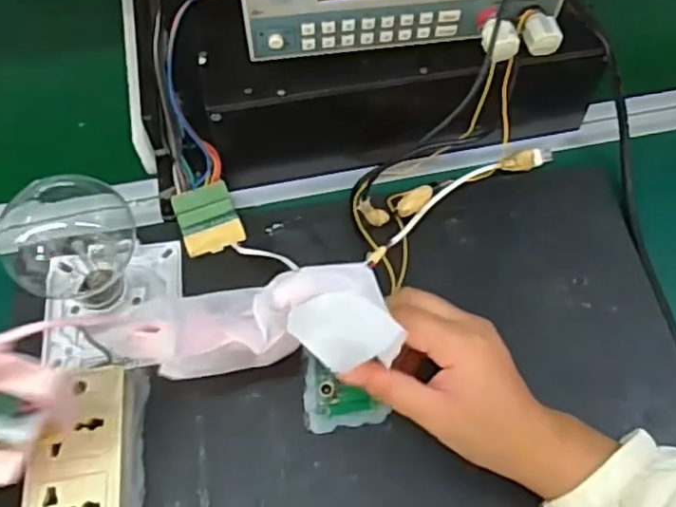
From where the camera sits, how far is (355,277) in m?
0.367

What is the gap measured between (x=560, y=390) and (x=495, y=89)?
0.698ft

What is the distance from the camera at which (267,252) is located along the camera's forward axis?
47.9 centimetres

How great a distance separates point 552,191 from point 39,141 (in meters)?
0.765

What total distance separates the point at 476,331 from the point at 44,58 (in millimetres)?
855

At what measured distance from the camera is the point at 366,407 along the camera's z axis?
0.433 metres

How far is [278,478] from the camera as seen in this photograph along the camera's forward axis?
0.421 m

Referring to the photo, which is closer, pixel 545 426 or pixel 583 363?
pixel 545 426

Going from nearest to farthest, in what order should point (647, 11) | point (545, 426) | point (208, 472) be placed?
point (545, 426) < point (208, 472) < point (647, 11)

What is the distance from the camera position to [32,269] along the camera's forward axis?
35.6cm

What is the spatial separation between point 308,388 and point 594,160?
293 mm

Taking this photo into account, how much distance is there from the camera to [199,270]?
18.84 inches

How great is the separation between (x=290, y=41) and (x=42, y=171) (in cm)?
68.3

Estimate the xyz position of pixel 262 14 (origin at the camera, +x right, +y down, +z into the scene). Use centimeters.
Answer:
(-4.6, -14.7, 38.8)

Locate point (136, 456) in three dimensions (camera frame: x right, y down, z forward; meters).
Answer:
(-0.119, 0.119, 0.420)

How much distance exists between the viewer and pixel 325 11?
0.393 metres

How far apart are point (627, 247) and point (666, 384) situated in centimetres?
10.3

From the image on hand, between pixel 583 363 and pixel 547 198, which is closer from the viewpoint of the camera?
pixel 583 363

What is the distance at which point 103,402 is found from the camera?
0.412m

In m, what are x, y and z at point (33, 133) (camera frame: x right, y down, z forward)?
(-0.436, -0.177, 0.961)

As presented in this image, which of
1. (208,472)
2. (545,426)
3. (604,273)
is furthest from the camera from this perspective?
(604,273)

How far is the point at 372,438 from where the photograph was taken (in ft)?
1.401

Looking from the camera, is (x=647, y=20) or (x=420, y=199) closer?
(x=420, y=199)
